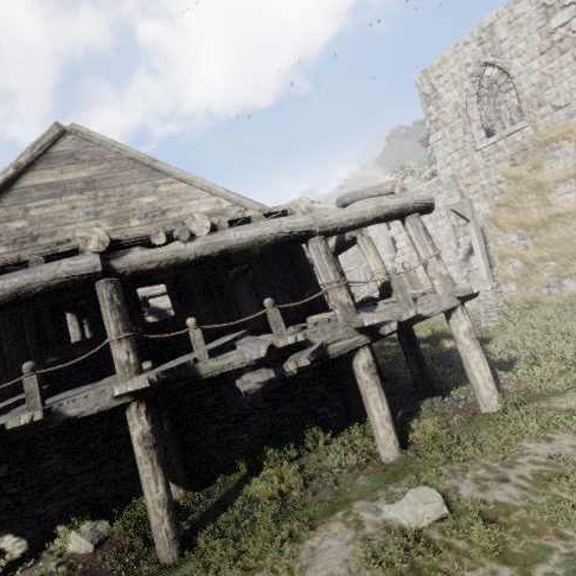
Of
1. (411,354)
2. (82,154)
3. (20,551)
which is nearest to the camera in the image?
(20,551)

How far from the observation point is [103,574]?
573 centimetres

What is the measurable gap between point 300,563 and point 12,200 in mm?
9212

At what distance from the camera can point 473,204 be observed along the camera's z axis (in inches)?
643

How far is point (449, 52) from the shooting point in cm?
1734

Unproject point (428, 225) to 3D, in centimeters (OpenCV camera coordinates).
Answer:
(743, -332, 2145)

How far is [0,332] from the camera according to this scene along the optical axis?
7488 mm

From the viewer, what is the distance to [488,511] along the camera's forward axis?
5.07 meters

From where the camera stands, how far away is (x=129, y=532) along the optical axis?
6.48m

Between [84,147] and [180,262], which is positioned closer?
[180,262]

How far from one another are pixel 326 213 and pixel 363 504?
17.4 ft

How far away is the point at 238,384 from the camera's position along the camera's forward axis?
21.8ft

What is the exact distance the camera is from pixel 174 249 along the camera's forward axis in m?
6.83

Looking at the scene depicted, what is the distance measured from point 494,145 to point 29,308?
17.7m

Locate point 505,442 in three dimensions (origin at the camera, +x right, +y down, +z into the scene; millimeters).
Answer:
(3586, 2595, 6622)

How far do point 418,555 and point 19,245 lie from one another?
9446 mm

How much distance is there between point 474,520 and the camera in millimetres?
4703

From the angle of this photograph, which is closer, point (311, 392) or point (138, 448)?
point (138, 448)

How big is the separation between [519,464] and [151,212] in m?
8.80

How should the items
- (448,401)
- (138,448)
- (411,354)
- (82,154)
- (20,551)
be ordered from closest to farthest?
(138,448) → (20,551) → (82,154) → (448,401) → (411,354)

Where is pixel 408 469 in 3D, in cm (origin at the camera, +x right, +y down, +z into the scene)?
(202, 312, 659)

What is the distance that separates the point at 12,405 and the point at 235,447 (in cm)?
463

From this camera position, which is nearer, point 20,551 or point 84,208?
point 20,551
